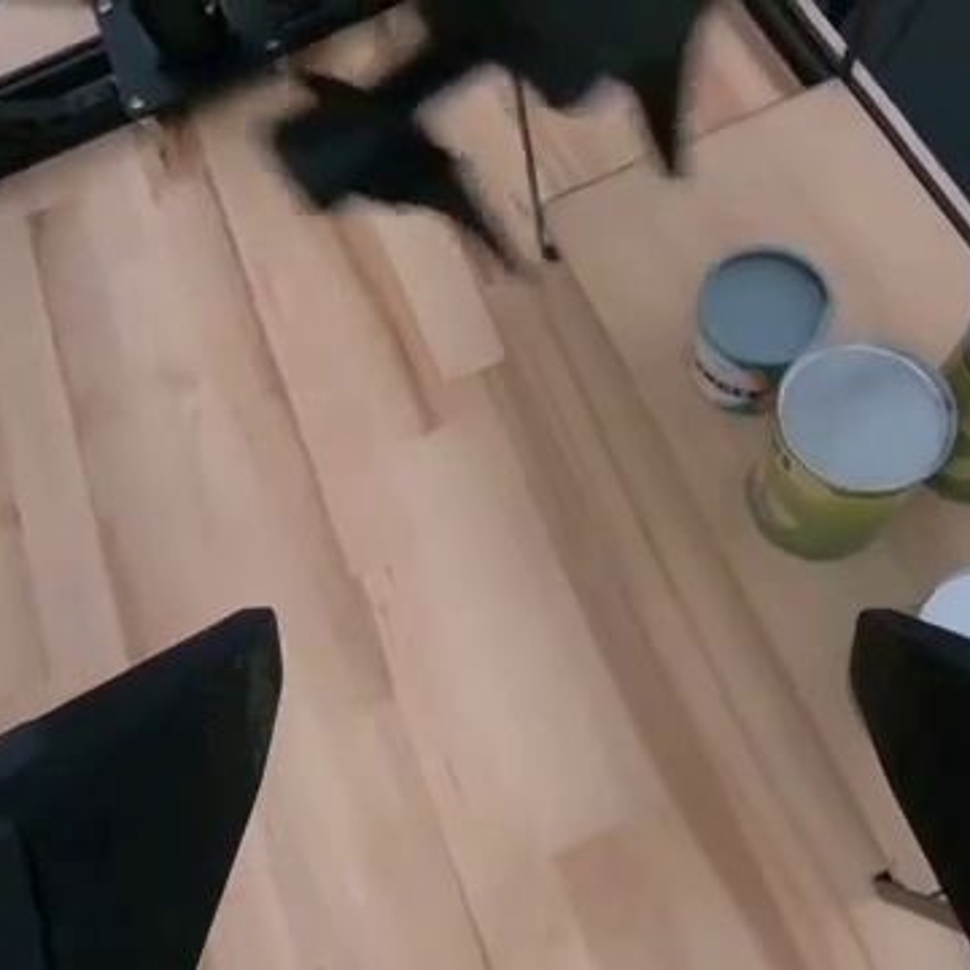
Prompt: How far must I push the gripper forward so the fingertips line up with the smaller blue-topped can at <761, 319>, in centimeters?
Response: 32.3

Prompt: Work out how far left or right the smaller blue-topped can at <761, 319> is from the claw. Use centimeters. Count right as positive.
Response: +11.3

